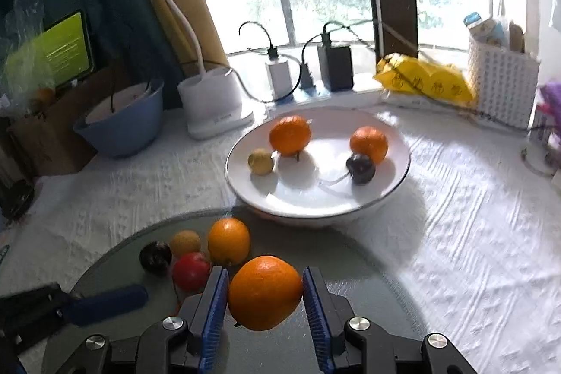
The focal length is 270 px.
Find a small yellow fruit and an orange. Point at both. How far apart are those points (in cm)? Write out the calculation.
Small yellow fruit: at (187, 241), depth ≈ 20.3 cm
Orange: at (264, 294), depth ≈ 10.9 cm
Difference across the image ≈ 6.1 cm
Depth difference = 20.3 - 10.9 = 9.4 cm
Distance = sqrt(difference across the image^2 + depth difference^2) = sqrt(6.1^2 + 9.4^2) = 11.2 cm
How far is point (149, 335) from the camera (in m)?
0.070
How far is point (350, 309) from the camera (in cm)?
8.8
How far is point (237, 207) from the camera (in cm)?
25.0
